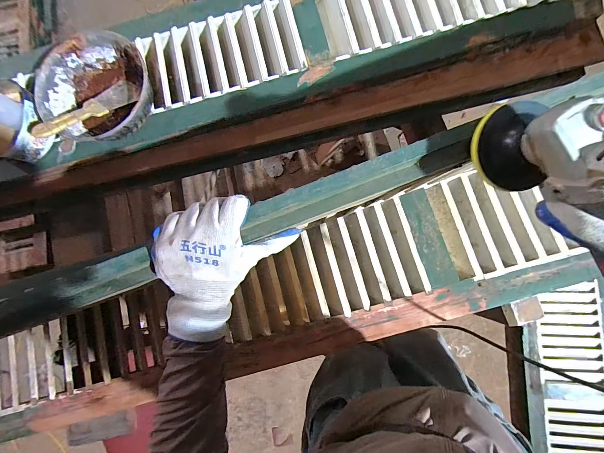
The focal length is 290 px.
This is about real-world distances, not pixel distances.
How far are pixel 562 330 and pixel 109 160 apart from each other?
157.2cm

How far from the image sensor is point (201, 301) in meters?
0.303

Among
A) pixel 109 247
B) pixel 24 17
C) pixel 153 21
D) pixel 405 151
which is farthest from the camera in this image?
pixel 24 17

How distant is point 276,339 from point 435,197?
1.488 feet

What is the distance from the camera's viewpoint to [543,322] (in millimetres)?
1141

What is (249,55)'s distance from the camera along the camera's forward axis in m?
0.620

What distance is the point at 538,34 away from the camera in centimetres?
58.8

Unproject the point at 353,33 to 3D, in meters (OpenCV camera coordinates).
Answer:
(0.104, -0.391, 0.598)

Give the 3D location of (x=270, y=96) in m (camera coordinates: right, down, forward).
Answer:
(-0.064, -0.264, 0.598)

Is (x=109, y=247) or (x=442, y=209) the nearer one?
(x=442, y=209)

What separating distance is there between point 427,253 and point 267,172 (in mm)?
972

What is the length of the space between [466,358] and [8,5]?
9.430 feet

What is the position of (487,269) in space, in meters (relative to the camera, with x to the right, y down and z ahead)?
(0.370, 0.086, 0.588)

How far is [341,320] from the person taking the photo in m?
0.602

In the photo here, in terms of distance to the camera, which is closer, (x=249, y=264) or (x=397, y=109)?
(x=249, y=264)

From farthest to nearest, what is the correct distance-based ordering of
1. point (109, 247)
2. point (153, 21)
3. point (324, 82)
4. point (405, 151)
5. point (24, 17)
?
point (24, 17)
point (109, 247)
point (153, 21)
point (324, 82)
point (405, 151)

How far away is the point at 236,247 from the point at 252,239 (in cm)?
2.5

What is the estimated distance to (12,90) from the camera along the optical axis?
62.5cm

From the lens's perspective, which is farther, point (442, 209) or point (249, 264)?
point (442, 209)

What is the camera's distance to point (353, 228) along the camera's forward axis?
632 millimetres

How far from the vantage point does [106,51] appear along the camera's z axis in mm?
595

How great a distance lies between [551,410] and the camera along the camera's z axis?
1111mm

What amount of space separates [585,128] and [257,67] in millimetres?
557
